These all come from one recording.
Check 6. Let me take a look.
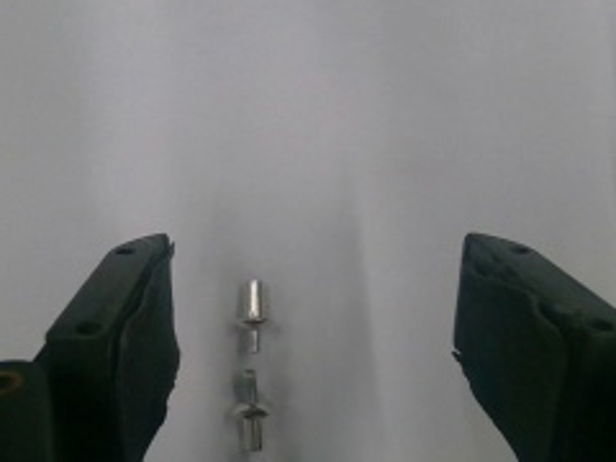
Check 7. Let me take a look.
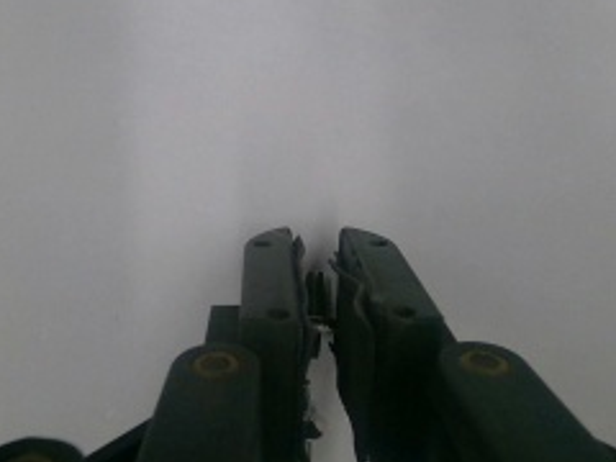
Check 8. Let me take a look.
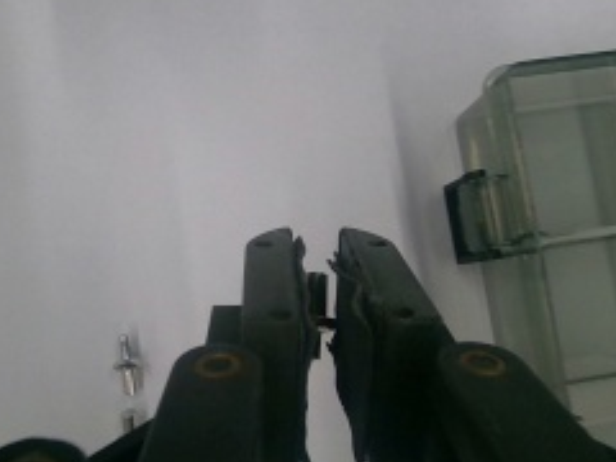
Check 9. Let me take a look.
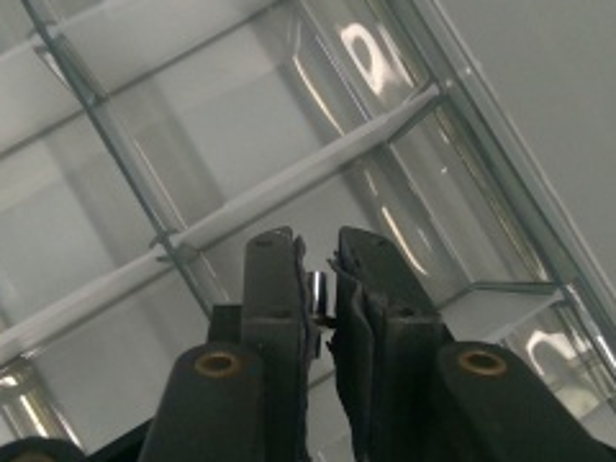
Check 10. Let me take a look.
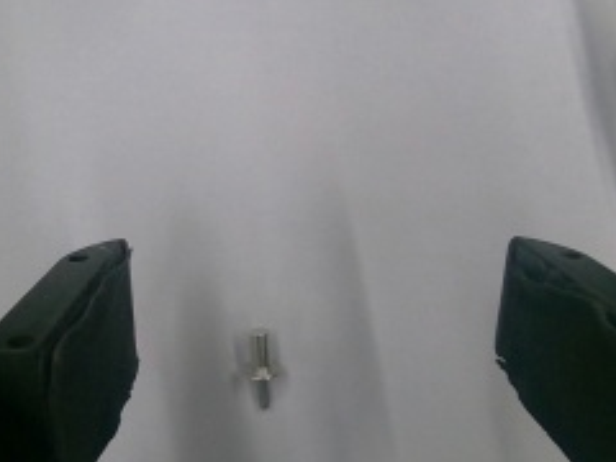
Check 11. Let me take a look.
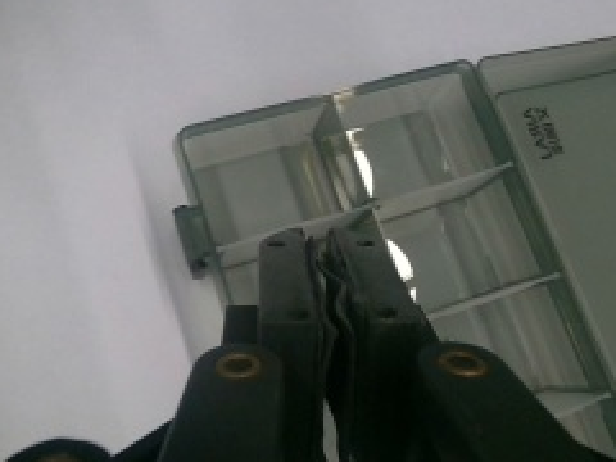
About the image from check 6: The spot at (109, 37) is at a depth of 0.136 meters.
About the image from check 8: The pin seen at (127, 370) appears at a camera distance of 0.173 meters.
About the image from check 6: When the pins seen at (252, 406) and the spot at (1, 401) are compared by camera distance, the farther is the pins seen at (252, 406).
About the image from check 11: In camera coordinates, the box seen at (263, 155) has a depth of 0.258 meters.
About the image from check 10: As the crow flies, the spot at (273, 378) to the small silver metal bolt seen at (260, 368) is 0.005 meters.
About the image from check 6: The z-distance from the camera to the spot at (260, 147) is 0.138 meters.
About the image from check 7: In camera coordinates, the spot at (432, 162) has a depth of 0.114 meters.
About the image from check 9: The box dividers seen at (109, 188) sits 0.145 meters from the camera.
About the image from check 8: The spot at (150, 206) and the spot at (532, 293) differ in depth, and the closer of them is the spot at (532, 293).
